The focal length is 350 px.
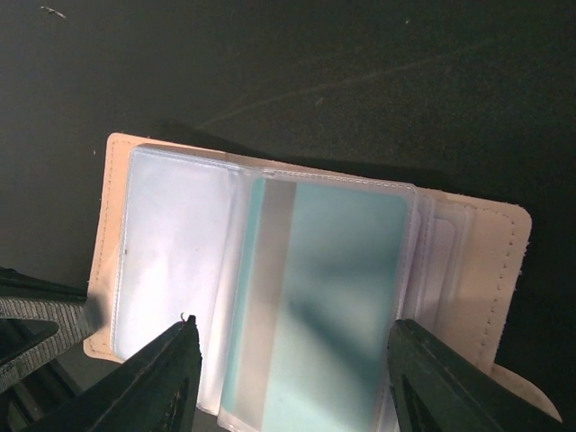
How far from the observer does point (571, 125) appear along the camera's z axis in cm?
8.2

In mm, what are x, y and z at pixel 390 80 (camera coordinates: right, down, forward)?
(32, -41, 106)

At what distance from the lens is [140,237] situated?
0.465 ft

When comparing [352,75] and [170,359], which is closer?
[170,359]

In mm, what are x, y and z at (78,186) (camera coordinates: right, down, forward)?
(-124, -18, 210)

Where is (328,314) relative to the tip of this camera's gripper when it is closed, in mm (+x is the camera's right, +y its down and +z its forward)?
(10, -5, 6)

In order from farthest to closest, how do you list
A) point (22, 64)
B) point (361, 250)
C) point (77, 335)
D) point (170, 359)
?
1. point (22, 64)
2. point (77, 335)
3. point (361, 250)
4. point (170, 359)

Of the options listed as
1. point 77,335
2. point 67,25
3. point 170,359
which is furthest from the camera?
point 67,25

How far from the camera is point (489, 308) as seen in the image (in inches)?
3.40

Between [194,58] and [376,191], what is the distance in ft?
0.36

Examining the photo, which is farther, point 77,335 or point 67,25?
point 67,25

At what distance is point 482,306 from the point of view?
0.09m

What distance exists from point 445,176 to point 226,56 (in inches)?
3.94

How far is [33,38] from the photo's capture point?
0.822ft

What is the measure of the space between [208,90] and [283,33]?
41 millimetres

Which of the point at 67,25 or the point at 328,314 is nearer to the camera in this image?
the point at 328,314

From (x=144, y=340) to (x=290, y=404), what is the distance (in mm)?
71

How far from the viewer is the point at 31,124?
0.820 ft

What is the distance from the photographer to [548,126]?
84 millimetres

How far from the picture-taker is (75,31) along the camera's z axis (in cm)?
21.7

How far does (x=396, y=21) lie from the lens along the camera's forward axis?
105mm

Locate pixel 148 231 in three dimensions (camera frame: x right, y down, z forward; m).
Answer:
(-0.054, 0.006, 0.140)

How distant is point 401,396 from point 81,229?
7.76 inches

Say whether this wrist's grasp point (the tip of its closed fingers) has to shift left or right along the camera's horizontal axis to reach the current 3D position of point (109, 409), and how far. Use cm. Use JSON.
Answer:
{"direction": "left", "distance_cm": 2.9}

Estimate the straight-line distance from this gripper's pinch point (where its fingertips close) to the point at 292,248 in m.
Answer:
0.03

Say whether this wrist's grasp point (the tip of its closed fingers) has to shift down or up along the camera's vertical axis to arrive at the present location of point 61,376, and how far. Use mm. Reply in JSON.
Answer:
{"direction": "down", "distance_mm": 68}
